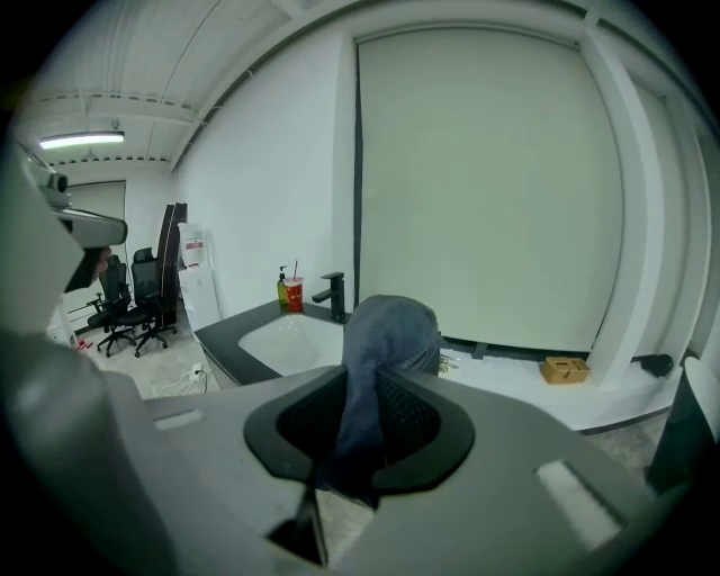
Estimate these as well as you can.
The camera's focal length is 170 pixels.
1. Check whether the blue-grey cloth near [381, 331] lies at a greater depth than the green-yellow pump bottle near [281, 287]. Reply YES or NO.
NO.
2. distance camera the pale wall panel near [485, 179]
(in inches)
23.0 in.
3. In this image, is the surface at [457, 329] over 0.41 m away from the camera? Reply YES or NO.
YES.
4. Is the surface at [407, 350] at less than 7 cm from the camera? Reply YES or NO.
NO.
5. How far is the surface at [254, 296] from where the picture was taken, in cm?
114.0 cm.
